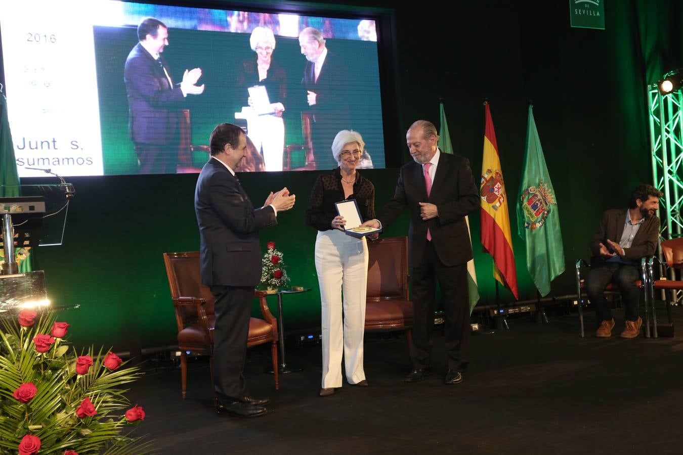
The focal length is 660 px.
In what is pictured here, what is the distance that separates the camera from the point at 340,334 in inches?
169

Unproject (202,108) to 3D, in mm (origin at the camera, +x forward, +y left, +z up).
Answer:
(5930, 1260, 1072)

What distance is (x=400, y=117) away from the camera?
6.68 metres

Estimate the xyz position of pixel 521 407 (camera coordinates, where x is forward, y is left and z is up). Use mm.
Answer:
(3654, -1004, -1002)

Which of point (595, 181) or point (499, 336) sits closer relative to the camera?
point (499, 336)

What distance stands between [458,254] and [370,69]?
3.11 m

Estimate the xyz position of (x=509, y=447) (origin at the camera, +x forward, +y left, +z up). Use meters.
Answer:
(2.98, -0.76, -1.00)

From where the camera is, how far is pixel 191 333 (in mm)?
4254

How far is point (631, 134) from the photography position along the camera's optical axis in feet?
25.9

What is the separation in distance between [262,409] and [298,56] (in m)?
3.72

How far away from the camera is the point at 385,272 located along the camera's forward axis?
525 cm

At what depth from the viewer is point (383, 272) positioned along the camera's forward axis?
5.25m

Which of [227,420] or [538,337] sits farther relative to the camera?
[538,337]

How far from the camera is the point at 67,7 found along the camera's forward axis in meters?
5.43

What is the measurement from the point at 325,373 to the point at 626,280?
9.62 ft

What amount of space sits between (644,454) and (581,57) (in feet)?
19.0

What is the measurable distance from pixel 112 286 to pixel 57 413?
4.20 metres

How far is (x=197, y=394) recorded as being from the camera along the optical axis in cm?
452

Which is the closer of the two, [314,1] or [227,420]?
[227,420]

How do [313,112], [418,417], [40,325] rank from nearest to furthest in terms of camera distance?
1. [40,325]
2. [418,417]
3. [313,112]

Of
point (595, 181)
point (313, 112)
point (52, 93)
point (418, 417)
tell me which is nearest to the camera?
point (418, 417)

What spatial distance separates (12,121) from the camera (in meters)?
5.22

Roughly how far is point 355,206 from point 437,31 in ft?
11.7
